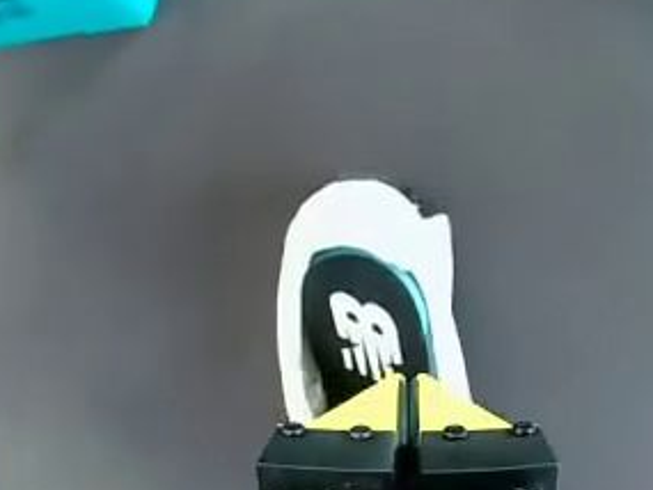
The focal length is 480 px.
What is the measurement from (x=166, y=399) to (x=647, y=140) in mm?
367

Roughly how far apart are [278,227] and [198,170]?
0.07m

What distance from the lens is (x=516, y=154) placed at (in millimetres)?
273

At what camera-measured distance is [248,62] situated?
0.979 feet

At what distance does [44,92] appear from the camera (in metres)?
0.33

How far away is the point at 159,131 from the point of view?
0.31 meters

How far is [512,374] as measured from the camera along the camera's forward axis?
27.5cm

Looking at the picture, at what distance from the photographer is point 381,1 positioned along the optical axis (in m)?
0.28

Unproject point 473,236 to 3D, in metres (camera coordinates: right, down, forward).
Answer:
(0.087, -0.004, 0.278)

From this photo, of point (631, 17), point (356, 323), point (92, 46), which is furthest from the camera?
point (92, 46)

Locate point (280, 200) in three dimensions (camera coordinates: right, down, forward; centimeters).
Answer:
(-2.8, -2.7, 29.6)

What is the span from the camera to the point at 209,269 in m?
0.30

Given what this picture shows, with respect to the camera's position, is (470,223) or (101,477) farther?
(101,477)

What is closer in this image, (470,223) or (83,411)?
(470,223)

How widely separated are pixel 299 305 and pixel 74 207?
210 millimetres

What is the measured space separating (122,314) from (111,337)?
0.02 meters

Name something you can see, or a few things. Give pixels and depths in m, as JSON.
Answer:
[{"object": "dark insole", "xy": [363, 333], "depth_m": 0.209}]

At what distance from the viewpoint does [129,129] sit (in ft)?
1.03
